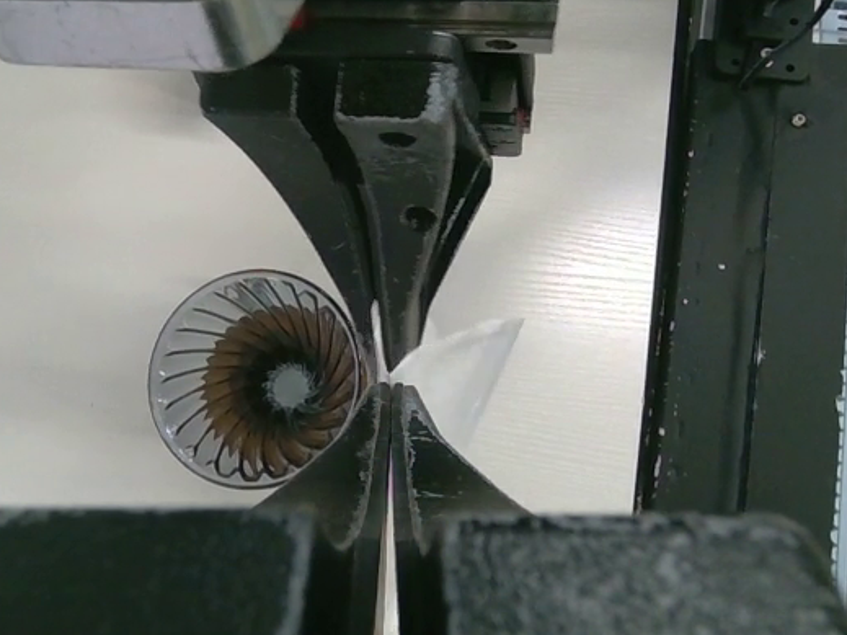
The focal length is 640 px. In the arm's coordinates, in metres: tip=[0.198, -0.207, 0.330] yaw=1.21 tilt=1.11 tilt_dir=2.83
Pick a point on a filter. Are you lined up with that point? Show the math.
Filter: at (257, 371)
Spot straight below the gripper: (446, 444)
Offset right in the image: about -0.109 m
Offset up in the image: about 0.041 m
Image right, in the arm's axes = (cos(yaw), sin(yaw)) = (cos(1.21), sin(1.21)) = (0.353, 0.936)
Image up, in the arm's axes = (-sin(yaw), cos(yaw)) = (-0.936, 0.353)
Move = offset right * image right + offset up * image up = -0.109 * (0.353, 0.936) + 0.041 * (-0.936, 0.353) = (-0.077, -0.088) m
Target = tip + move = (0.198, -0.207) + (-0.077, -0.088) = (0.121, -0.295) m
Length of the move = sqrt((-0.077)^2 + (-0.088)^2) = 0.117 m
Lined up (within 0.02 m)? 0.117 >= 0.02, so no
